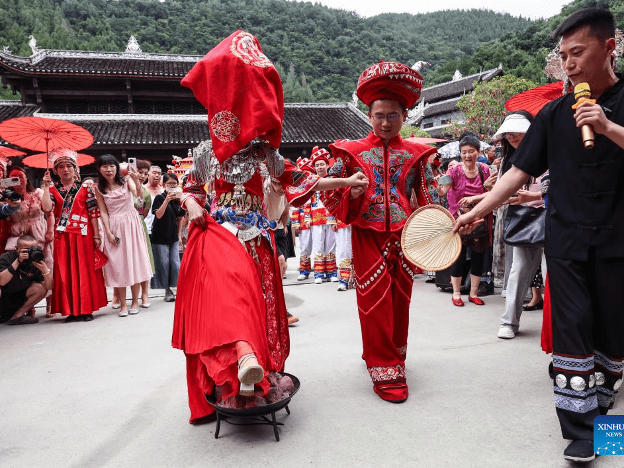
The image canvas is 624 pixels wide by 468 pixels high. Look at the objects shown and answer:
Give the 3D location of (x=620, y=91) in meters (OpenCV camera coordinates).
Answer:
(1.42, -0.66, 2.05)

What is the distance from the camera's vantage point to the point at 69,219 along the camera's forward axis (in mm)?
5323

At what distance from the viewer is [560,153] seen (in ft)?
7.01

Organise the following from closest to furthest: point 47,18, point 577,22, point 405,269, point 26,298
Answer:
point 577,22 < point 405,269 < point 26,298 < point 47,18

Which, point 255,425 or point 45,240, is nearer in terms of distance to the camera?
point 255,425

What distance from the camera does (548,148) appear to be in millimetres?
2197

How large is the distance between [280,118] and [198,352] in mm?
1343

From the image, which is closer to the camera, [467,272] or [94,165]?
[467,272]

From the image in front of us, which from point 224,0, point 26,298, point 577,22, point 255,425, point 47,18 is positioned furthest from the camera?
point 224,0

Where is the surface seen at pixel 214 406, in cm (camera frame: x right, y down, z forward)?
(-52, 91, 234)

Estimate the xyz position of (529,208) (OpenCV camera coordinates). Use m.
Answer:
(1.97, -0.23, 4.02)

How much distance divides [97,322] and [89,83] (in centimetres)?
1429

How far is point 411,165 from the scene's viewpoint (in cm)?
300

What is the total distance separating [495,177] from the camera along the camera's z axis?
392 centimetres

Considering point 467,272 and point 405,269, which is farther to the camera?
point 467,272

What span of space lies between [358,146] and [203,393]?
1839 mm

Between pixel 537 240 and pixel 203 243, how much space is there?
283cm

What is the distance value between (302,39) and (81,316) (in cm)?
5894

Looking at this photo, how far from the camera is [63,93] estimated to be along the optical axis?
640 inches

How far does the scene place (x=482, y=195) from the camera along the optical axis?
2.51 metres

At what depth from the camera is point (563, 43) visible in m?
2.03

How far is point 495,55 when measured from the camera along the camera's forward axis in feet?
138

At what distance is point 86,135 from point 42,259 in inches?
67.4
